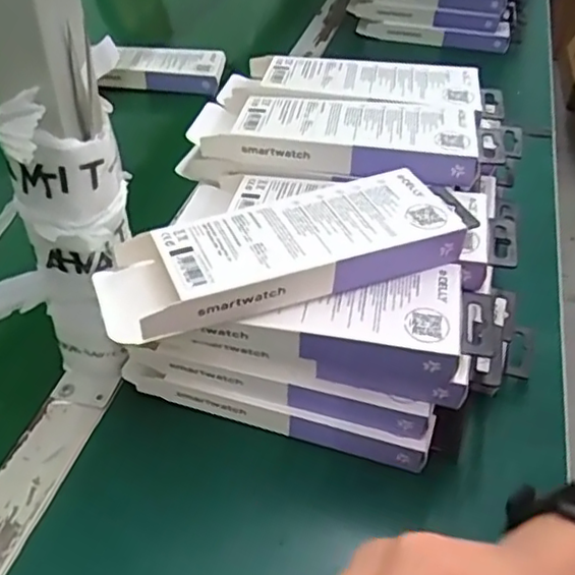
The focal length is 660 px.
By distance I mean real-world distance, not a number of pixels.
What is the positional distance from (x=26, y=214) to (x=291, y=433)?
209 mm

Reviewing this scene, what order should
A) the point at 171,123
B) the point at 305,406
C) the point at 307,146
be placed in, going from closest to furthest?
1. the point at 305,406
2. the point at 307,146
3. the point at 171,123

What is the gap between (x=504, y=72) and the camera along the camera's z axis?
0.893 m

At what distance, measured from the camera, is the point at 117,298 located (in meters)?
0.359

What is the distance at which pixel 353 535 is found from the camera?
1.385 ft

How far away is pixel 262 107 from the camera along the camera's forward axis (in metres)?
0.494

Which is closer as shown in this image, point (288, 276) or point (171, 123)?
point (288, 276)

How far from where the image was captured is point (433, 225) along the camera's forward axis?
1.243ft

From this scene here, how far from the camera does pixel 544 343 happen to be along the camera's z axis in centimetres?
48.7

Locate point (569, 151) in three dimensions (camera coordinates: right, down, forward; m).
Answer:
(0.872, -0.422, 2.012)

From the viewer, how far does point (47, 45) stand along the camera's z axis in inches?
12.15

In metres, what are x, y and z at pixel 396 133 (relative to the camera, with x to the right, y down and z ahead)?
(0.076, -0.108, 0.457)

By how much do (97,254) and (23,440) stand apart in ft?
0.448

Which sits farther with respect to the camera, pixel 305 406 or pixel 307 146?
pixel 307 146

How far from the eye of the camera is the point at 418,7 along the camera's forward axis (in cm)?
87.2

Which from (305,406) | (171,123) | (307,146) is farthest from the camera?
(171,123)

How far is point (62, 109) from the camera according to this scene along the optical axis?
331mm

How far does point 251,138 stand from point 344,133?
0.065 m

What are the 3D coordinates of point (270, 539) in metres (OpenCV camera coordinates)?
(-0.011, 0.160, 0.419)

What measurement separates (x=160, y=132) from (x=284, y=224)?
508 millimetres

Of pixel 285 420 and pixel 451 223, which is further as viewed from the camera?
pixel 285 420

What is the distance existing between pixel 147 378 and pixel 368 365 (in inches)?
6.06

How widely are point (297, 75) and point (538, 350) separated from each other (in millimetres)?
284
